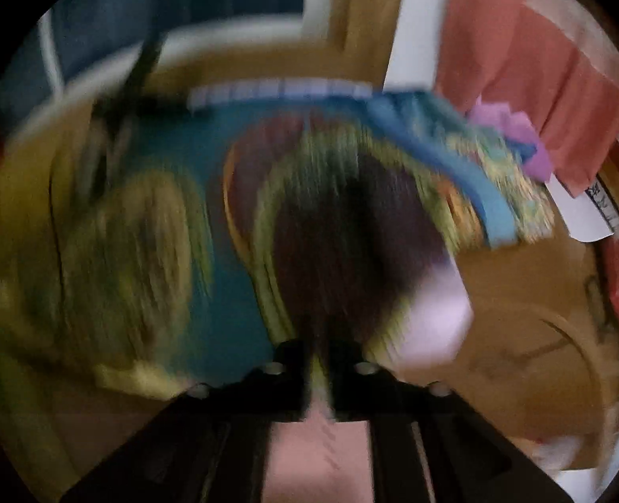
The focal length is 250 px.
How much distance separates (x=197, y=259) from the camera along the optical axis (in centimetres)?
17.7

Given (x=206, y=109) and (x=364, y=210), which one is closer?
(x=364, y=210)

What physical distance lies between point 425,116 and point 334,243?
250mm

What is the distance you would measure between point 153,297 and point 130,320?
1.09 inches

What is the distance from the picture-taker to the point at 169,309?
155 millimetres

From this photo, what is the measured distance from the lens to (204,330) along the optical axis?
0.151 meters

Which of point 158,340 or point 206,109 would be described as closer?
point 158,340

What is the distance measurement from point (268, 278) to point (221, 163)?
144 mm

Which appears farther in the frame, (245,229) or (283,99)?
(283,99)

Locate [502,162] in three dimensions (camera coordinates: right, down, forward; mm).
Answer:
(254, -120, 233)

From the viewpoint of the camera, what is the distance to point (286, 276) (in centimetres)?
16.7

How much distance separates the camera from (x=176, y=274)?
169mm

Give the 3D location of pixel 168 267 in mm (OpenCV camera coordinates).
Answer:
(-112, 11, 172)

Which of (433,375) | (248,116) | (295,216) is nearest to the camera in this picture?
(433,375)

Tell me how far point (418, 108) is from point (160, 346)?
403 mm

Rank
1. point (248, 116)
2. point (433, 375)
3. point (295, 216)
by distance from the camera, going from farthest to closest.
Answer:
point (248, 116) > point (295, 216) > point (433, 375)

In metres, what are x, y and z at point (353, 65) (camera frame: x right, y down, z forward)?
(0.074, -0.317, 0.322)

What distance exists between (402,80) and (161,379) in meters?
0.554

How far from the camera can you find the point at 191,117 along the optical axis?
0.287m

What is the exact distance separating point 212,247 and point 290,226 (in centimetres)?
6.4

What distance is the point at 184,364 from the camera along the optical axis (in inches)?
5.36

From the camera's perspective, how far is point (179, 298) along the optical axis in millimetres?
160

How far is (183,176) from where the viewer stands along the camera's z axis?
8.74 inches
